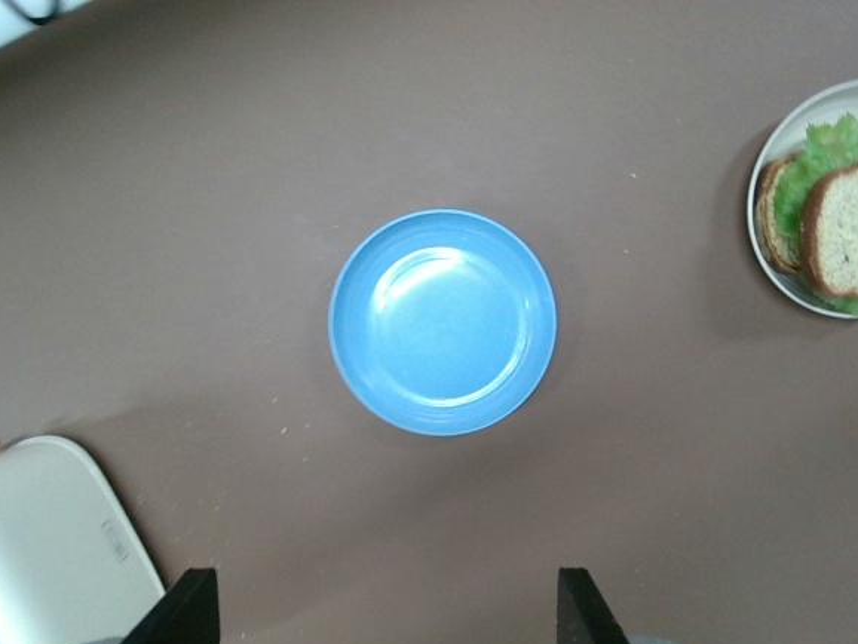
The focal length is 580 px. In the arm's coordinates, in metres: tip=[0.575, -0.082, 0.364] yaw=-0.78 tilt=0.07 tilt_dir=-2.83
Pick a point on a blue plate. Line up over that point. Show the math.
Blue plate: at (443, 310)
Where the gripper would land: (427, 371)
Error right in the picture ≈ 0.014 m
Error up in the picture ≈ 0.055 m
Picture right, in the arm's axes = (cos(yaw), sin(yaw)) = (cos(-0.78), sin(-0.78)) = (0.711, -0.703)
Picture up, in the arm's axes = (-sin(yaw), cos(yaw)) = (0.703, 0.711)
Move = error right × picture right + error up × picture up = 0.014 × (0.711, -0.703) + 0.055 × (0.703, 0.711) = (0.049, 0.029) m
Target = tip + move = (0.575, -0.082) + (0.049, 0.029) = (0.624, -0.053) m
Length of the move = √(0.049² + 0.029²) = 0.057 m
Lined up already (within 0.02 m)? 0.057 ≥ 0.02, so no
